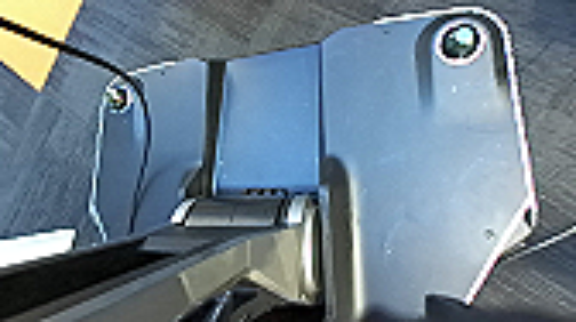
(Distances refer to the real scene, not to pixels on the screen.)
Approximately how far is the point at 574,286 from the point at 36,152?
150.0cm

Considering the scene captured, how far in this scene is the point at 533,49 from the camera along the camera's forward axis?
0.57 meters

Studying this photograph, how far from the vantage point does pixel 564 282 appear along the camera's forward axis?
0.52m

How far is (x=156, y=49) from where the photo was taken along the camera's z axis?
912 mm

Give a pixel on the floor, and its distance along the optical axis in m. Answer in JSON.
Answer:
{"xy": [53, 111], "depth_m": 1.026}

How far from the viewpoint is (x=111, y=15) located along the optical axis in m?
0.98

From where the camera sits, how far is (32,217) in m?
1.05

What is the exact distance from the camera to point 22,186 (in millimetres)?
1074

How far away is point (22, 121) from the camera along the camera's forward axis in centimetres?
108.2

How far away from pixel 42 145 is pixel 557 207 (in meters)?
1.43

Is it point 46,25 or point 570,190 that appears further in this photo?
point 46,25

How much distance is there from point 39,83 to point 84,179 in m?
0.41

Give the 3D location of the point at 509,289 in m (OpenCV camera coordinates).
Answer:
(0.423, 0.232, 0.548)

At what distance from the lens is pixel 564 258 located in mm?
524

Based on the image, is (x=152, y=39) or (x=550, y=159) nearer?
(x=550, y=159)

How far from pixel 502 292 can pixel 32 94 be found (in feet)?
4.85

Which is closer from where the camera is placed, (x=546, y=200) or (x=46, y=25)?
(x=546, y=200)

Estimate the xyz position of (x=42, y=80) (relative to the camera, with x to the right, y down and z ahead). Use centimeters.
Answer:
(-83.8, -29.5, 105.0)
